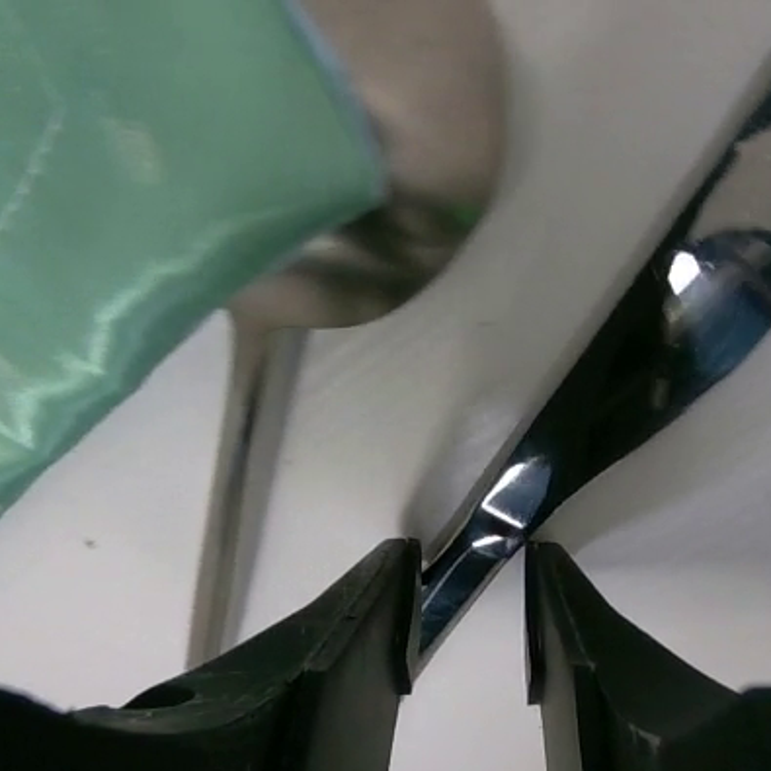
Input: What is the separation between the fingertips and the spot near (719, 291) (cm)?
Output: ~6.9cm.
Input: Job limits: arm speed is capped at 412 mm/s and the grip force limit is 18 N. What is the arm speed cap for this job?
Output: 412 mm/s
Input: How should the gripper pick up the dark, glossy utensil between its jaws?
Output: Close the jaws gently but firmly on its narrow part, since the smooth surface could slip.
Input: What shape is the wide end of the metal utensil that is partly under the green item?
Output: Rounded
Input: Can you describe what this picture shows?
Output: A gripper's black jaws are around a shiny, dark metal utensil on a pale surface, with another metal utensil lying partly under a glossy green item.
